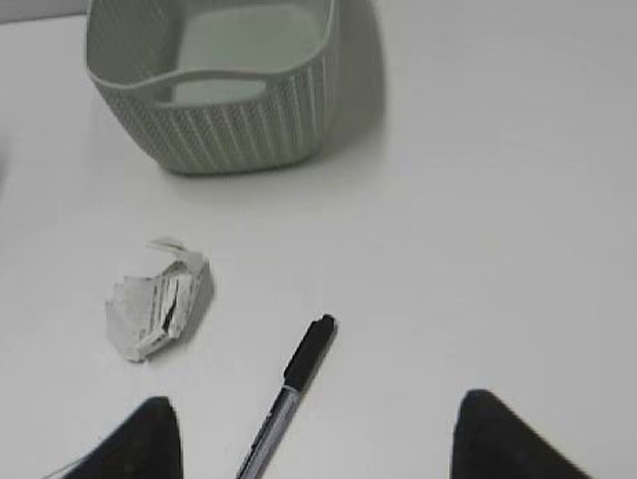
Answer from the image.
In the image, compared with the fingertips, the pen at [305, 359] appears higher.
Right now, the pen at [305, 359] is 240 millimetres from the gripper tips.
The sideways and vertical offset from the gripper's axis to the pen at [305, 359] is 4 millimetres to the left and 102 millimetres down.
